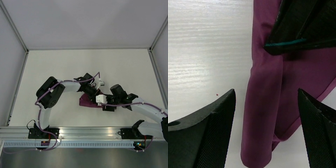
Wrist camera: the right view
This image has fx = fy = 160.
the thin teal strip at (x=285, y=43) left/right from fingers: right 1.7 cm
gripper advance to level with the thin teal strip at (x=285, y=43): 2.7 cm
